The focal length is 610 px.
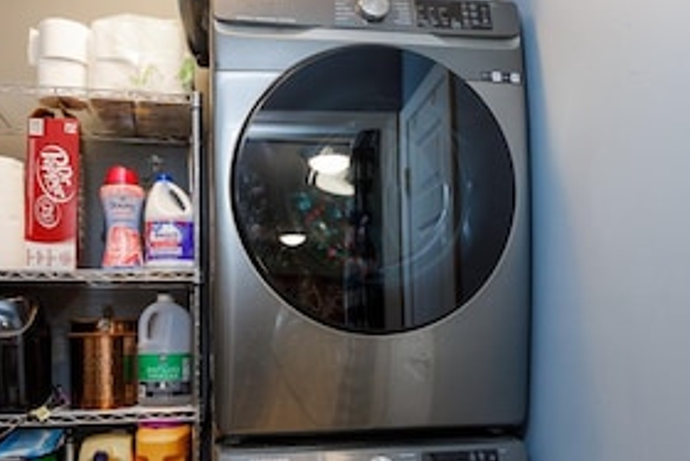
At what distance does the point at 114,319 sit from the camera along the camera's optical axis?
1835 millimetres

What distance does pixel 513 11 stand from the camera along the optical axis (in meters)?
1.41

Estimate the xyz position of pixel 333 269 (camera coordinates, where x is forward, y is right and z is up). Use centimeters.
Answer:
(124, -3, -9)

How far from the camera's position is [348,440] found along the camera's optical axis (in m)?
1.23

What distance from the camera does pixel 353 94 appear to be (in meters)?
1.31

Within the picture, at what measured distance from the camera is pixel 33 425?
4.90 feet

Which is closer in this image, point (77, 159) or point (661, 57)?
point (661, 57)

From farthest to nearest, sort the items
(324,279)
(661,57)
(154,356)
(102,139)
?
(102,139), (154,356), (324,279), (661,57)

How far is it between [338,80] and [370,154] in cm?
16

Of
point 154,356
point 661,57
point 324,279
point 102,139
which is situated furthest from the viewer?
point 102,139

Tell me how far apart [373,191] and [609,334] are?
0.52 meters

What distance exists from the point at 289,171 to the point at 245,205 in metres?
0.12

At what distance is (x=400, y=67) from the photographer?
1.32 m

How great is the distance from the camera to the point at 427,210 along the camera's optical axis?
1296mm

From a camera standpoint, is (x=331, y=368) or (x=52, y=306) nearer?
(x=331, y=368)

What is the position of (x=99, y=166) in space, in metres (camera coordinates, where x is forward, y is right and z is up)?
(2.05, -0.82, 0.20)

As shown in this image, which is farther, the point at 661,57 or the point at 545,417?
the point at 545,417

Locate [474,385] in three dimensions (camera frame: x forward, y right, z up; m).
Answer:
(1.24, 0.26, -0.33)

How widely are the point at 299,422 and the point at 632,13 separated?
93 cm

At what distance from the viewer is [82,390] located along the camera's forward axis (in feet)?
5.29

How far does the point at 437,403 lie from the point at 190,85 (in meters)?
1.11

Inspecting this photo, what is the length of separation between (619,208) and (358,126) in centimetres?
52

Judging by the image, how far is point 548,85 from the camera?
1.35m
